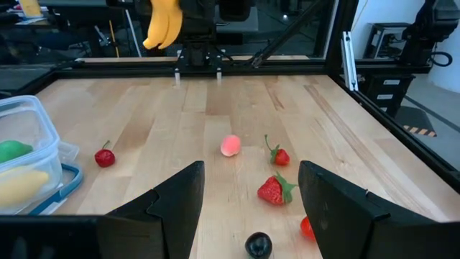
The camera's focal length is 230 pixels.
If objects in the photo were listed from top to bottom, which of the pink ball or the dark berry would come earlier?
the pink ball
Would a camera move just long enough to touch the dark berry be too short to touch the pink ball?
yes
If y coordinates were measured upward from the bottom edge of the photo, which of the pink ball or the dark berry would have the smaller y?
the dark berry
